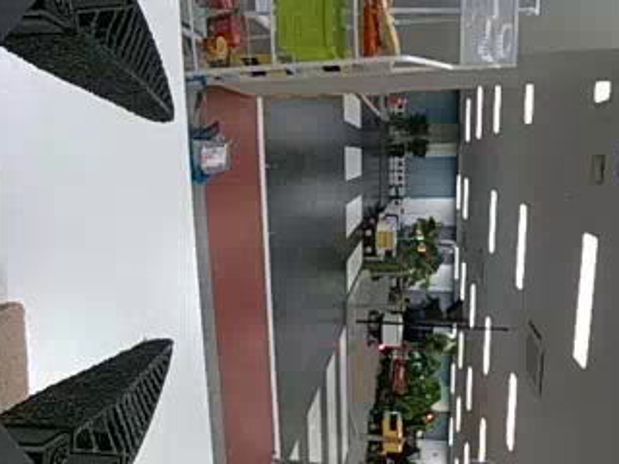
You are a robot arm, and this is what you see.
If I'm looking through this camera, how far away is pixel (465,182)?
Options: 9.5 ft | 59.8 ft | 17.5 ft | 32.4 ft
32.4 ft

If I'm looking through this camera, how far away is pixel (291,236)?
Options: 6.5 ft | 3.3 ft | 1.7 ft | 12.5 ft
12.5 ft

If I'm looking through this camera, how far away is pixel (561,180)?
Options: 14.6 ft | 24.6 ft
14.6 ft

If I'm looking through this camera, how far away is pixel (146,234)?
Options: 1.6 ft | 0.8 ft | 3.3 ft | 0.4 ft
1.6 ft

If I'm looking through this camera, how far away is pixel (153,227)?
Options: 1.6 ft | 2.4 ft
1.6 ft

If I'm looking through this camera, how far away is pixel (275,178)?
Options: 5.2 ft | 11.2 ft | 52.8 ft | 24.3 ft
11.2 ft

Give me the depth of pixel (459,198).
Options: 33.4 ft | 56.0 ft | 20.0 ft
33.4 ft

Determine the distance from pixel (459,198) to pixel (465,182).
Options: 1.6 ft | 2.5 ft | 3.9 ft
1.6 ft

